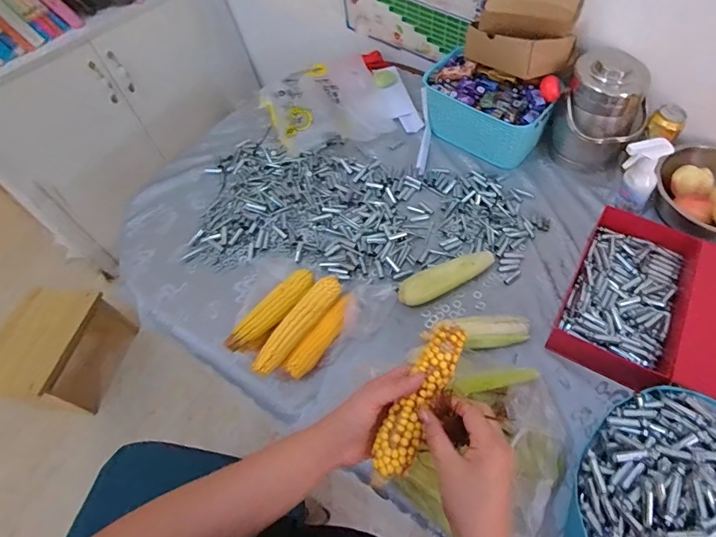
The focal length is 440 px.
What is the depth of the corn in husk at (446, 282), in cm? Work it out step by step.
Edges: (398, 299), (494, 254)
Actual size ≈ 19.6 cm
Size in pixels = √((494 - 398)² + (299 - 254)²) = 106 px
Depth = focal length · actual size / size in pixels = 440 · 19.6 / 106 = 81.4 cm
